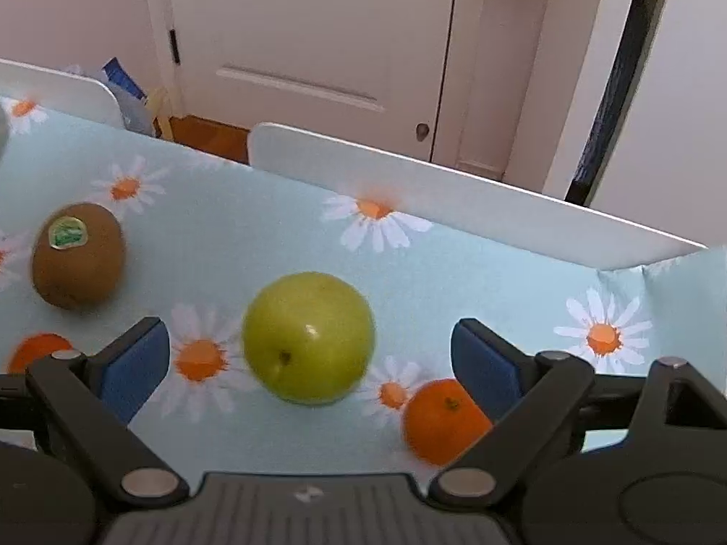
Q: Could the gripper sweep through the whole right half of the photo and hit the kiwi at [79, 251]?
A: No.
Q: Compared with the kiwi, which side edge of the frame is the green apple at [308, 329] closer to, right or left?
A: Right.
